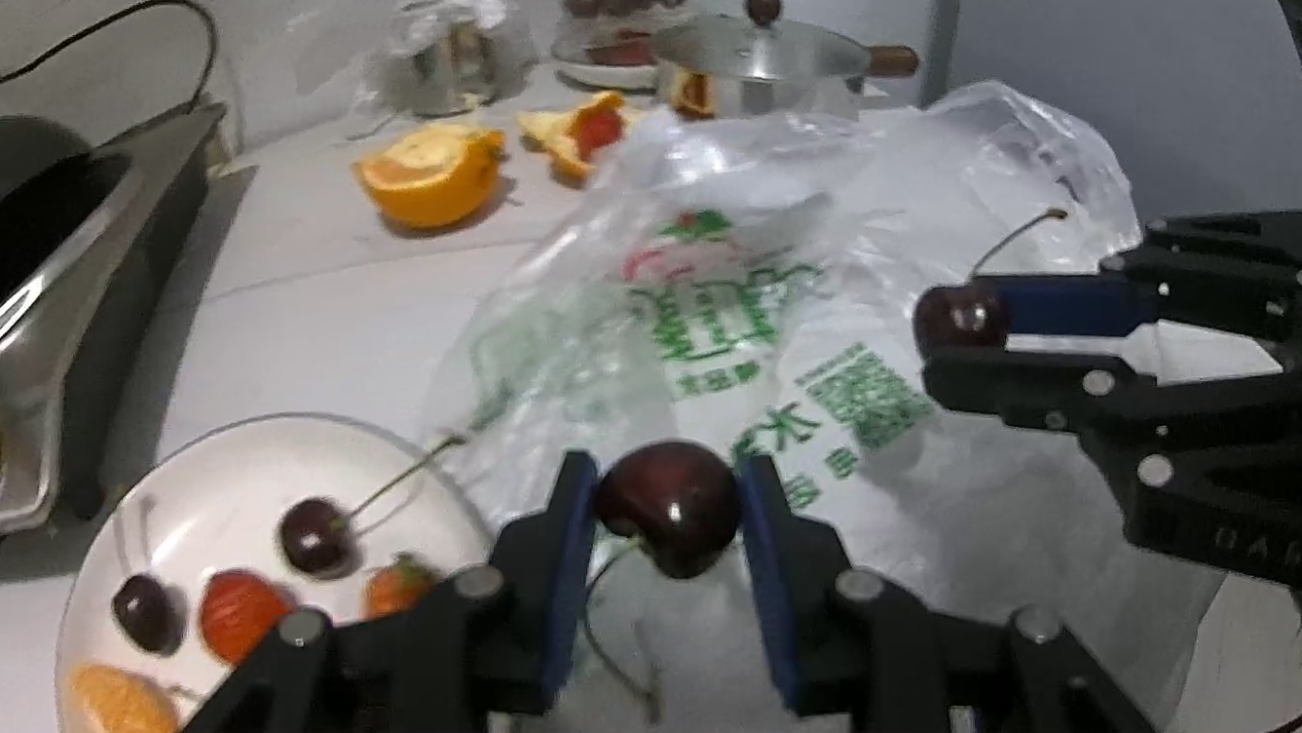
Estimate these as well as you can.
How far should the jaws open to grab the dark cherry? Report lengths in cm. Answer in JSON.
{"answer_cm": 2.7}
For the white plate and the dark cherry, whose distance to the camera is larger? Answer in JSON.
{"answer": "white plate"}
